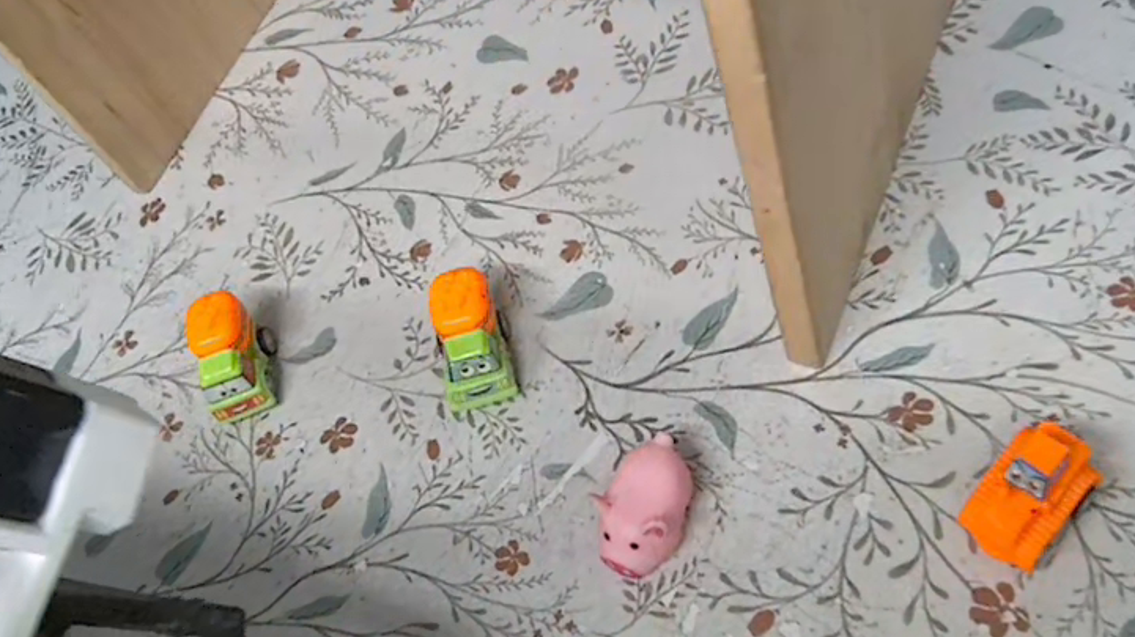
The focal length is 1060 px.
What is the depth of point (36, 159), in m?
0.63
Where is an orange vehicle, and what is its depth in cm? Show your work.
Location: (1022, 505)
Edges: (986, 553), (1075, 435)
Size in pixels = sqrt((1075 - 986)^2 + (553 - 435)^2) = 148 px
True size: about 4.6 cm
Depth = focal length * true size / size in pixels = 1060 * 4.6 / 148 = 32.9 cm
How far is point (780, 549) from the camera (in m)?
0.39
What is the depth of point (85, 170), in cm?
60.9
